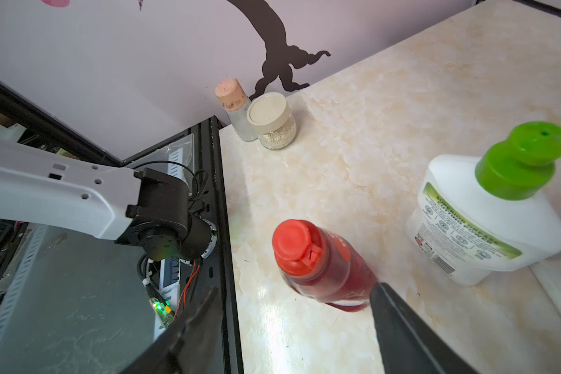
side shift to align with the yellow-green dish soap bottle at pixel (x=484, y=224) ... 13.1 cm to the right.
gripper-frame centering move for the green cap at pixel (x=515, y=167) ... 12.0 cm to the right, then 4.0 cm up.
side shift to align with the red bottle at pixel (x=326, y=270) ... 1.7 cm to the right.
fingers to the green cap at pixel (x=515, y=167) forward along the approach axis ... 4.5 cm.
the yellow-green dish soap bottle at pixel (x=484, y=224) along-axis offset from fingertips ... 5.8 cm.
